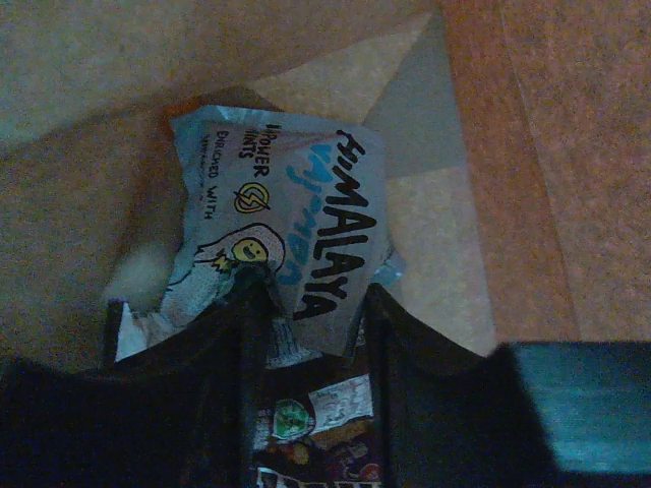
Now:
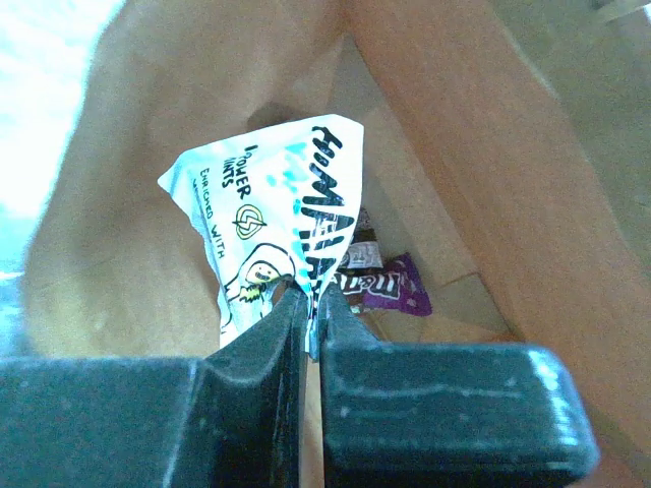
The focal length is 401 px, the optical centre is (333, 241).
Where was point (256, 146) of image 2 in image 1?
moved
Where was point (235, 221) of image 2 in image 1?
moved
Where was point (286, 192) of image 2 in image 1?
moved
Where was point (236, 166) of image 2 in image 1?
moved
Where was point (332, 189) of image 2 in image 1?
moved
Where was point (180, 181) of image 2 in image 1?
moved
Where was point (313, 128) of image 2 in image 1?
moved
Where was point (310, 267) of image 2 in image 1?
moved
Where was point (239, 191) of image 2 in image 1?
moved
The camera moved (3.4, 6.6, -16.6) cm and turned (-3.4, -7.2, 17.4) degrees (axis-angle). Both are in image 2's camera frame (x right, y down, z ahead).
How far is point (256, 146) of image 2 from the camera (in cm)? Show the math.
Match in image 1: it moved, so can't triangulate
Depth by eye ≈ 14.4 cm
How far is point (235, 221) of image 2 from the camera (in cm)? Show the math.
Match in image 1: it moved, so can't triangulate
Depth by eye ≈ 13.6 cm
